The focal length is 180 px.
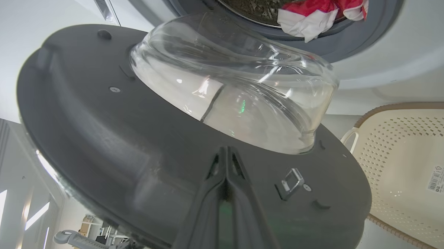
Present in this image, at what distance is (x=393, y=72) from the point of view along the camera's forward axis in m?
0.30

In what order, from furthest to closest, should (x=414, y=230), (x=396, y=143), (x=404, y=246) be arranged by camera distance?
(x=396, y=143) → (x=404, y=246) → (x=414, y=230)

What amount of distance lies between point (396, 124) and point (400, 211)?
0.21 meters

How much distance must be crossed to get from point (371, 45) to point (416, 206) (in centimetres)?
38.7

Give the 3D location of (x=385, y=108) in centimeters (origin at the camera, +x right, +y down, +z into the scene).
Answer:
(34.9, -3.4, 38.7)

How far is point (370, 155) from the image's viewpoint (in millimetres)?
450

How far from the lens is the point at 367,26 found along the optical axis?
24.4 centimetres

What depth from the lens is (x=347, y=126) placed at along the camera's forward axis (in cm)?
60.0

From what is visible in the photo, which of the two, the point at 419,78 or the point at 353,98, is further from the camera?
the point at 353,98

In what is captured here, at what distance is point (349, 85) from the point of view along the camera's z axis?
1.260 ft

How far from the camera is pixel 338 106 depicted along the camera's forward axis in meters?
0.53

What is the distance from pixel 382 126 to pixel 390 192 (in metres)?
0.17

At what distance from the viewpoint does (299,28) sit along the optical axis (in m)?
0.39

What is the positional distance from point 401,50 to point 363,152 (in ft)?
0.89

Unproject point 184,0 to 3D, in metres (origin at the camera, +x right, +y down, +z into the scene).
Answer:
(-0.068, -0.222, 0.335)

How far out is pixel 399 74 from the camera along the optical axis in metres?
0.29

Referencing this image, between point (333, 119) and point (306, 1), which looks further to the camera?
point (333, 119)
